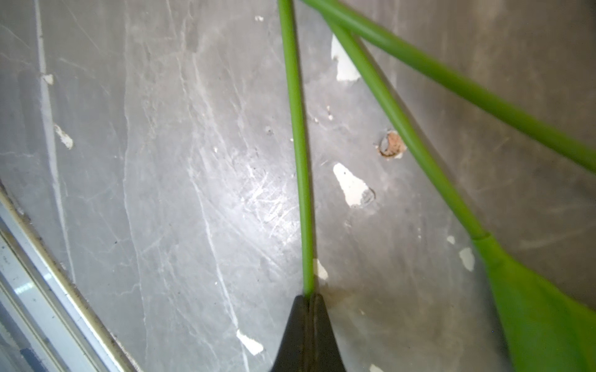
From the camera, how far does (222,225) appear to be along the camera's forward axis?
0.097 metres

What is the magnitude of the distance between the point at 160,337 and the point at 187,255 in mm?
53

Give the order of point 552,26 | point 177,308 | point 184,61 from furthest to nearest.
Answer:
point 177,308 > point 184,61 > point 552,26

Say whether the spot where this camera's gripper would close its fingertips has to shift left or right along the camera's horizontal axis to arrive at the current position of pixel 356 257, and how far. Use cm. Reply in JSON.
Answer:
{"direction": "right", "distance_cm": 2.1}

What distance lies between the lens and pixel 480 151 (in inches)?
2.88

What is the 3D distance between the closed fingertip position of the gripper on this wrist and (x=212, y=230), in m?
0.054

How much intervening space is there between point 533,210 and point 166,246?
0.154 meters

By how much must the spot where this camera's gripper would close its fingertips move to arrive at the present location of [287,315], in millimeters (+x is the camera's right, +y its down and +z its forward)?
(-8, 5, 3)

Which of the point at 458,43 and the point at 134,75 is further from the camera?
the point at 134,75

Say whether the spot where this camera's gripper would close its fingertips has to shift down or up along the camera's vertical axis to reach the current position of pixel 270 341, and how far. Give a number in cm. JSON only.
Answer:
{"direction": "down", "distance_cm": 2.0}

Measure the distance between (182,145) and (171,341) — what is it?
0.100 m

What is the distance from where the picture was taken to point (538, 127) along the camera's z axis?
0.068 m

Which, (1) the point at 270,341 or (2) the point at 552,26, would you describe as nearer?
(2) the point at 552,26

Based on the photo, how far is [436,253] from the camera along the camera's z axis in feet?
0.266

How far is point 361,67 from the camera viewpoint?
0.076 metres

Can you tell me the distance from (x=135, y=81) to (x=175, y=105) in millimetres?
23

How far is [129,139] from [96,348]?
124 mm

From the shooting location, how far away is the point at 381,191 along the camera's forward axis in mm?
82

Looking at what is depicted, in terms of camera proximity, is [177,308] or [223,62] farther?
[177,308]

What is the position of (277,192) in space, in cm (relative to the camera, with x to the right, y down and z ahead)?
(-1.1, 0.2, 9.0)

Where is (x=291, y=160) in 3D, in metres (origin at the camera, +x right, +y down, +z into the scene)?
(-0.005, -0.010, 0.086)

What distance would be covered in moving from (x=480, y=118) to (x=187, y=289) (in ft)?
0.473

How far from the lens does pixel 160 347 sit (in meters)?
0.117

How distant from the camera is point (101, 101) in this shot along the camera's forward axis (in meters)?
0.100

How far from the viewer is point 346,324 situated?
0.304 ft

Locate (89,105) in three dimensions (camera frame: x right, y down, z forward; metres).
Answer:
(-0.105, -0.037, 0.102)

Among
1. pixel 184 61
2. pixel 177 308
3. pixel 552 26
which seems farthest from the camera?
pixel 177 308
